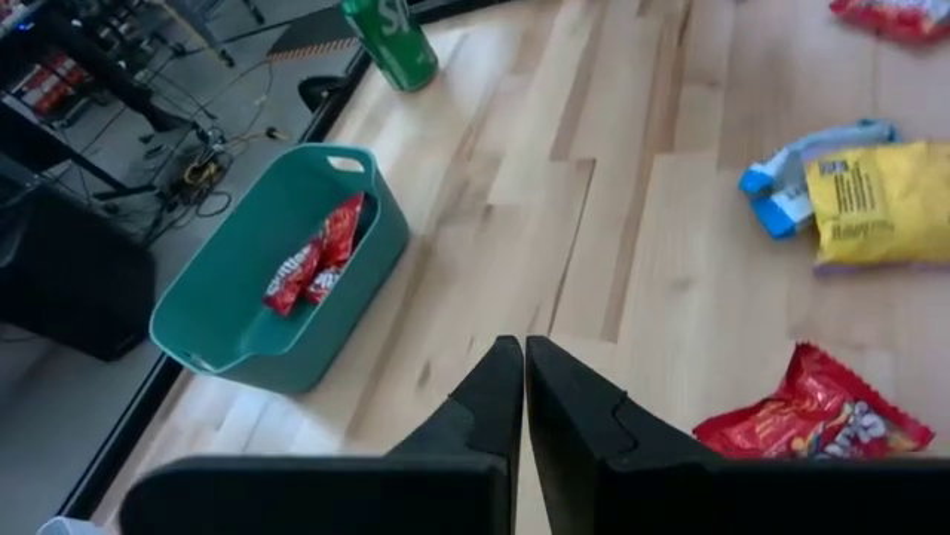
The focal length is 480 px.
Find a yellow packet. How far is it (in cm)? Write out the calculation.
Location: (879, 186)
Opposite edges: (877, 145), (879, 263)
Apparent span = sqrt((879 - 877)^2 + (263 - 145)^2) = 118 px
Actual span: about 6.4 cm
Distance from the camera = focal length * actual span / apparent span = 480 * 6.4 / 118 = 26.0 cm
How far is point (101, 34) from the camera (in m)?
3.46
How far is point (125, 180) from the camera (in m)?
3.15
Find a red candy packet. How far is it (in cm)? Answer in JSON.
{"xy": [826, 418], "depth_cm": 21.1}
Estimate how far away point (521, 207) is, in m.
0.39
